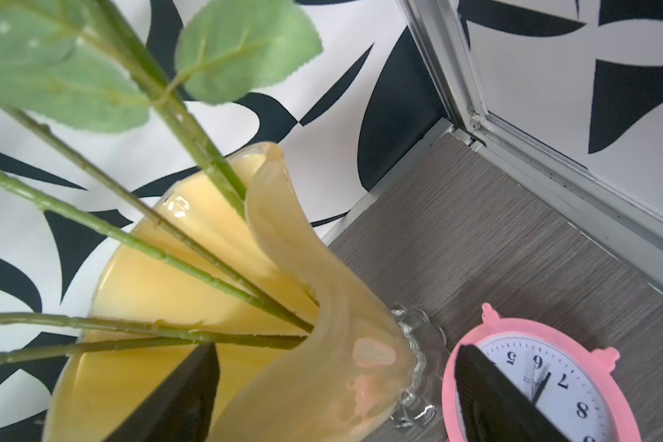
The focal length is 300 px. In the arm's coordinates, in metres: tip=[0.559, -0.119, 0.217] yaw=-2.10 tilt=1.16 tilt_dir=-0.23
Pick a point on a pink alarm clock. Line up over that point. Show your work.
Pink alarm clock: pixel (532, 351)
Going straight down, the gripper lands at: (497, 391)
Offset right in the picture: about 0.034 m
Offset up in the picture: about 0.019 m
Picture right, in the arm's axes = (cos(yaw), sin(yaw)) = (cos(-2.10), sin(-2.10)) = (-0.505, -0.863)
Picture up, in the arm's axes = (-sin(yaw), cos(yaw)) = (0.863, -0.505)
Move = offset right * picture right + offset up * picture up = 0.034 * (-0.505, -0.863) + 0.019 * (0.863, -0.505) = (-0.001, -0.039) m
Target = tip + move = (0.559, -0.119) + (-0.001, -0.039) = (0.558, -0.158) m
Distance to move = sqrt((-0.001)^2 + (-0.039)^2) = 0.039 m
Lined up already (within 0.02 m)? 0.039 >= 0.02, so no
